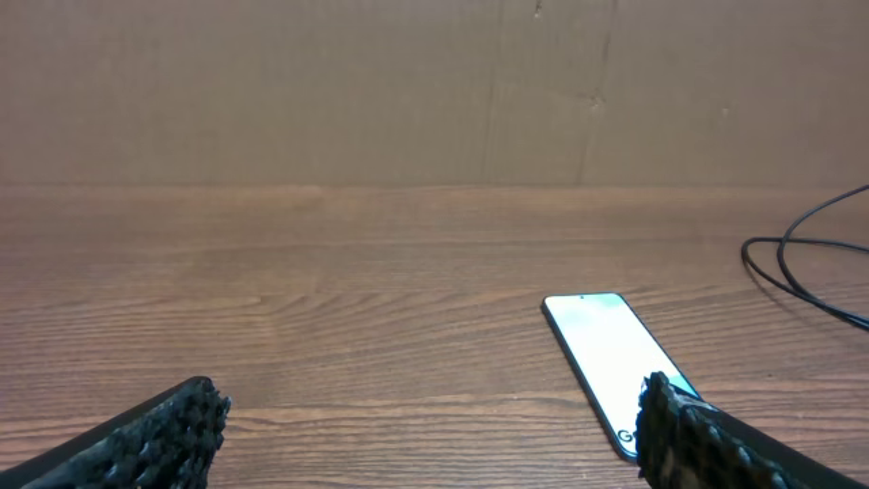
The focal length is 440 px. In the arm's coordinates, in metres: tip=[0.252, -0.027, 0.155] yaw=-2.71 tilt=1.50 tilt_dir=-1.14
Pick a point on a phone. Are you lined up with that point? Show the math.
Phone: at (614, 352)
Where the gripper would land if it went straight down: below the picture
Offset right in the picture ≈ 0.147 m
Offset up in the picture ≈ 0.187 m
Picture right, in the arm's axes = (cos(yaw), sin(yaw)) = (cos(-2.71), sin(-2.71)) = (-0.908, -0.418)
Picture up, in the arm's axes = (-sin(yaw), cos(yaw)) = (0.418, -0.908)
Move = offset right · picture right + offset up · picture up = 0.147 · (-0.908, -0.418) + 0.187 · (0.418, -0.908) = (-0.055, -0.231) m
Target = tip + move = (0.252, -0.027) + (-0.055, -0.231) = (0.197, -0.258) m
Length of the move = √((-0.055)² + (-0.231)²) = 0.237 m
Lined up (within 0.02 m)? 0.237 ≥ 0.02, so no
